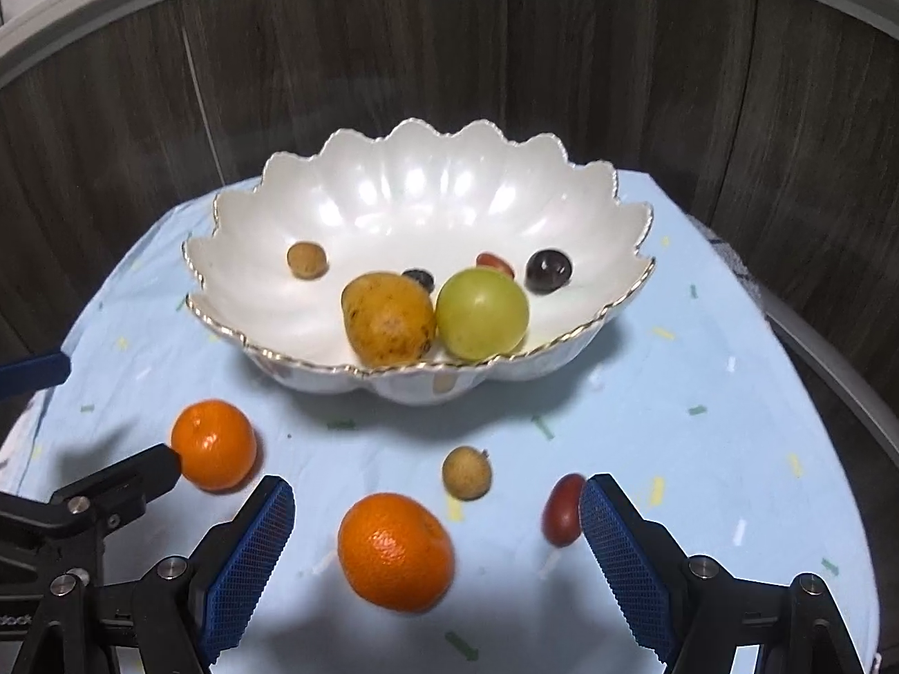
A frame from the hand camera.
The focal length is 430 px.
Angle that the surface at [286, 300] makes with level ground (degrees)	22
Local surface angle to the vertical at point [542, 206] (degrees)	40
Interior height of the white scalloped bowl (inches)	2.5
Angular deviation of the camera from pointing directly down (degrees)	45
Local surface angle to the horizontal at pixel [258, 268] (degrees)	50
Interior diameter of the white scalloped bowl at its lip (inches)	10.6
